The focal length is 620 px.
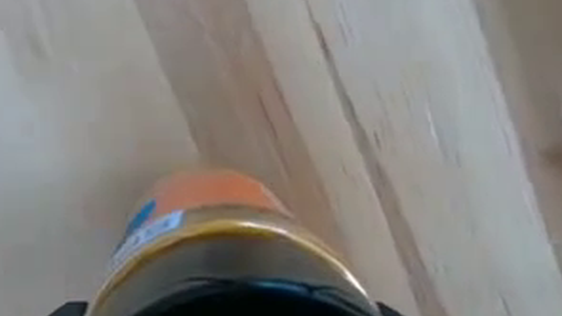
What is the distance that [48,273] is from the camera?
180 mm

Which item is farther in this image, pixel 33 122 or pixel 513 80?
pixel 513 80

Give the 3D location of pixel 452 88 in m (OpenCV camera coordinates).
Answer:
(0.048, -0.020, 0.194)

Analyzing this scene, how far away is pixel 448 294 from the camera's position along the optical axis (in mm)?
200

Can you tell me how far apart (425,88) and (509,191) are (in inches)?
1.61

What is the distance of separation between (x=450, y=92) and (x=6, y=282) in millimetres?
146

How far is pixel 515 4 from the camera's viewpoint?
195 millimetres

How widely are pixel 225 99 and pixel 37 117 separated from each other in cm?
5.6

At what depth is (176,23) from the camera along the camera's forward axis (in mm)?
180

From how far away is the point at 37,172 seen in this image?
17.7 cm

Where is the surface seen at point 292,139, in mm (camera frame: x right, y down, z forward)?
(3, -5, 188)

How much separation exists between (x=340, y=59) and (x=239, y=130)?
1.39 inches

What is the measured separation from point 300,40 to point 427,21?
37 millimetres

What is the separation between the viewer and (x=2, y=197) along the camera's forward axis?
0.577 ft

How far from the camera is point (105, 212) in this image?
181 mm

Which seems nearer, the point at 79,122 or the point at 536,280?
the point at 79,122

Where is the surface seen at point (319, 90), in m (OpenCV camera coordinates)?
(0.010, -0.019, 0.188)

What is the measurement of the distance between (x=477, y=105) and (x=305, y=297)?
0.433 ft

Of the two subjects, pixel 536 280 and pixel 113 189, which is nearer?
pixel 113 189

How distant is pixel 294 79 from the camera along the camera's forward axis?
18.7 centimetres

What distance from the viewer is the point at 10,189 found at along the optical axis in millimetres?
176
